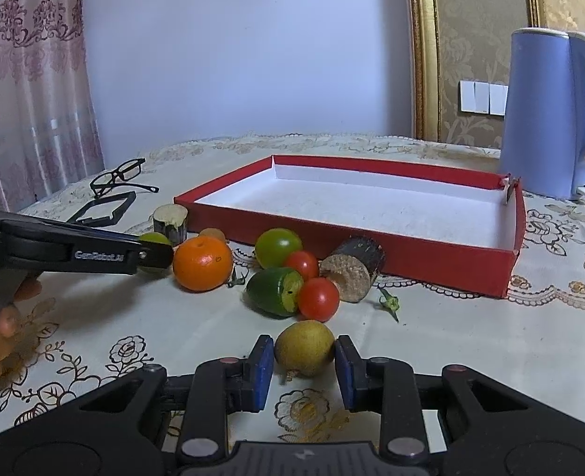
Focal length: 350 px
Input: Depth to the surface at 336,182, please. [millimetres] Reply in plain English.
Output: Seen from the camera, the surface at 336,182 lies at a depth of 441 millimetres.
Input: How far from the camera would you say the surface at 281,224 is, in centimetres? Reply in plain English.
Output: The camera is separated from the surface at 281,224 by 27.5 centimetres.
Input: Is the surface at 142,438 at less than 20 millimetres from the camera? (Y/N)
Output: N
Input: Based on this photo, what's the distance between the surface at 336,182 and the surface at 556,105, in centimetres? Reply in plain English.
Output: A string stretched from the surface at 336,182 to the surface at 556,105 would measure 31.7 centimetres.
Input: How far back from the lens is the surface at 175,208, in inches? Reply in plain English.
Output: From where the picture was taken, the surface at 175,208 is about 13.1 inches away.
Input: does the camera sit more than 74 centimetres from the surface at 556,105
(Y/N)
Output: N
